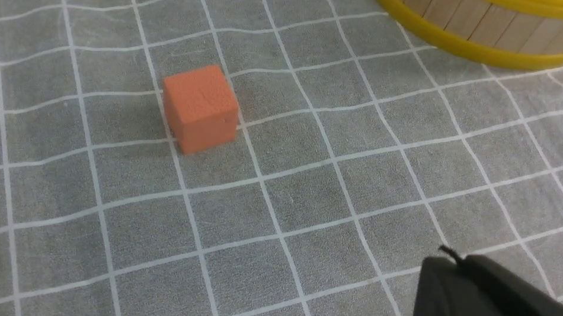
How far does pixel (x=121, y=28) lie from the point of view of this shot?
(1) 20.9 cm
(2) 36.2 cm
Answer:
2
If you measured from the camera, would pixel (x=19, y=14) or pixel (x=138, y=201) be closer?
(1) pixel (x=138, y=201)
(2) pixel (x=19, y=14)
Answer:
1
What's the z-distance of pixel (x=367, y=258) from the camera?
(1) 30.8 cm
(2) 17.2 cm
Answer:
1
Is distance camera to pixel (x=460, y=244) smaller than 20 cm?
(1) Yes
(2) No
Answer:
2
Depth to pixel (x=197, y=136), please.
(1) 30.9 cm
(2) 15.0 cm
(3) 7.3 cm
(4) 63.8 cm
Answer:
1
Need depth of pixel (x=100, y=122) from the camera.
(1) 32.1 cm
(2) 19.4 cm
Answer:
1
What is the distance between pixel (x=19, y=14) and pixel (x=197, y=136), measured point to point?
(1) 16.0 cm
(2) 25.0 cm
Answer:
1
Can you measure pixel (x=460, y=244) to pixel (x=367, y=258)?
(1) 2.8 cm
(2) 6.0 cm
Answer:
2
